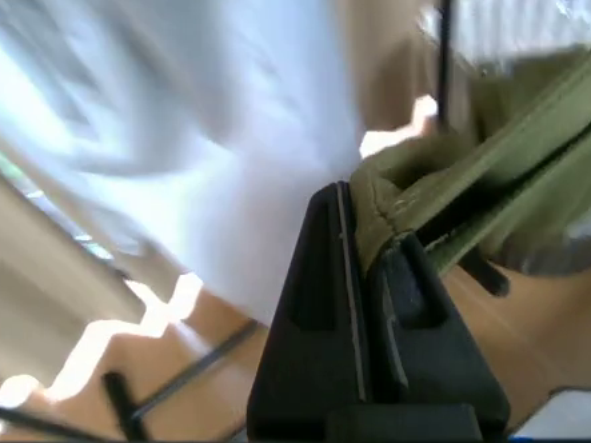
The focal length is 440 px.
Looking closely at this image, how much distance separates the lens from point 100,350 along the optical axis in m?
0.883

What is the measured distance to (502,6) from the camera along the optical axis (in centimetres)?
62.0

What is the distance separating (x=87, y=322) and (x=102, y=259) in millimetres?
148

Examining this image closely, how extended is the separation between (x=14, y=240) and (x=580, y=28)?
0.898 meters

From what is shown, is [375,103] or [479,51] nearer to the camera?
[479,51]

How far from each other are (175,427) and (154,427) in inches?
1.62

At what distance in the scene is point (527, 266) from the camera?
2.658 feet

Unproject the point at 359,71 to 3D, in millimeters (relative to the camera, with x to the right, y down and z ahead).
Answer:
(120, -279, 796)

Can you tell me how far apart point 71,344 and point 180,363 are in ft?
0.676

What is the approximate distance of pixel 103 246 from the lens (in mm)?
751

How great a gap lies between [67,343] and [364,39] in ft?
2.577

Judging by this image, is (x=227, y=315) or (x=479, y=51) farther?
(x=227, y=315)

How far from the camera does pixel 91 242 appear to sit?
2.384 feet

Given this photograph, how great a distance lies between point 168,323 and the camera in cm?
92.4

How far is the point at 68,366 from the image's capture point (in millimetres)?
859

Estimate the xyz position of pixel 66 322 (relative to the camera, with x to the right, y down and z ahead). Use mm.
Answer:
(-411, 181, 798)

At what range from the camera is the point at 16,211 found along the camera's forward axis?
0.618 meters

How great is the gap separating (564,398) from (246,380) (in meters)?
0.538

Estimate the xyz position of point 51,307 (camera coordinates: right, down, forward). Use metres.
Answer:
(-0.415, 0.146, 0.758)

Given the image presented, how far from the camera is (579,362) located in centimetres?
72.6
